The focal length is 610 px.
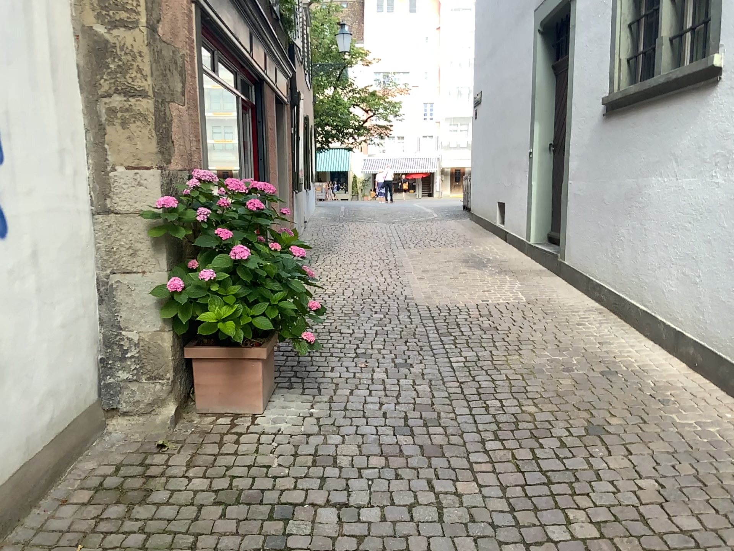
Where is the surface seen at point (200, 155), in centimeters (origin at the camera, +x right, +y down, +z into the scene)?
(-98, -74, 375)

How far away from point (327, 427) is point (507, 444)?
930mm

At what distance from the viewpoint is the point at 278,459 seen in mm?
2895

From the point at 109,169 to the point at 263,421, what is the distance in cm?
151

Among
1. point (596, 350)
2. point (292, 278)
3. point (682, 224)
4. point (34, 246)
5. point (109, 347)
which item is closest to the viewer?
point (34, 246)

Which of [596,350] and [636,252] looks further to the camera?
[636,252]

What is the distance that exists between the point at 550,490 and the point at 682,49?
3.08 m

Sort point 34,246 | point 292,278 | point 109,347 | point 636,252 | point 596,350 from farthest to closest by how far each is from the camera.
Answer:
point 636,252
point 596,350
point 292,278
point 109,347
point 34,246

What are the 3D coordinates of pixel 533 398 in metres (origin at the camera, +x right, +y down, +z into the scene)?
(1.00, 0.72, 3.56)

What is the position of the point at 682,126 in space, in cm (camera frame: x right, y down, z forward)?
(213, -99, 404)

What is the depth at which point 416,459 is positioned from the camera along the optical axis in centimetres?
292

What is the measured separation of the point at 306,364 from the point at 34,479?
191 cm

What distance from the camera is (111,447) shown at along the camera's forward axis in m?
2.99

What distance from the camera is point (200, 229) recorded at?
316cm

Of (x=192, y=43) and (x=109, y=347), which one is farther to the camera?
(x=192, y=43)

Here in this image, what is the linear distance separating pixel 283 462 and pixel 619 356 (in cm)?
254

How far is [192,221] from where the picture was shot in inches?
123

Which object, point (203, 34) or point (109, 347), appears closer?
point (109, 347)

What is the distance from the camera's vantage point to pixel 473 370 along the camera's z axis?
406 centimetres

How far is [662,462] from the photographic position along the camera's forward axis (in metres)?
2.80

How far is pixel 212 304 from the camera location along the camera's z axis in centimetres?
306

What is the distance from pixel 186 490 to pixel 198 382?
0.86 metres

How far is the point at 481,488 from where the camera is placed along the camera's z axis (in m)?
2.67
